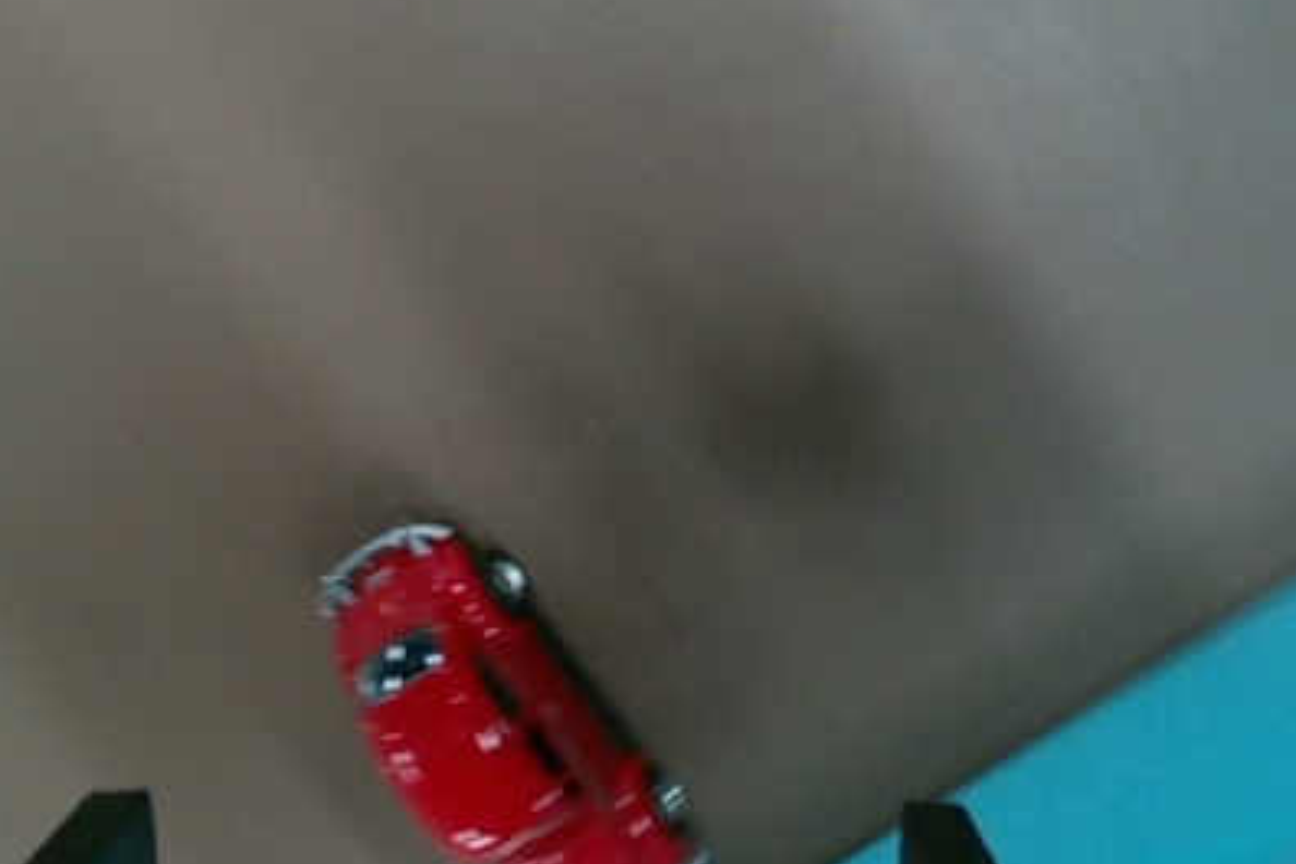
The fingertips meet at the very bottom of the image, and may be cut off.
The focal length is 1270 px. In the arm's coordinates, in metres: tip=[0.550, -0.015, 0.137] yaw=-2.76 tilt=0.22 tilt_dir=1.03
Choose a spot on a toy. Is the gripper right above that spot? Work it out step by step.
Toy: at (502, 728)
Going straight down, the gripper lands at: (672, 486)
Error right in the picture ≈ -0.033 m
Error up in the picture ≈ -0.046 m
Picture right, in the arm's axes = (cos(yaw), sin(yaw)) = (cos(-2.76), sin(-2.76)) = (-0.928, -0.372)
Picture up, in the arm's axes = (-sin(yaw), cos(yaw)) = (0.372, -0.928)
Move = error right × picture right + error up × picture up = -0.033 × (-0.928, -0.372) + (-0.046) × (0.372, -0.928) = (0.014, 0.055) m
New position = tip + move = (0.550, -0.015) + (0.014, 0.055) = (0.564, 0.040) m
Length of the move = √(0.014² + 0.055²) = 0.057 m
Lined up (within 0.02 m)? 0.057 ≥ 0.02, so no
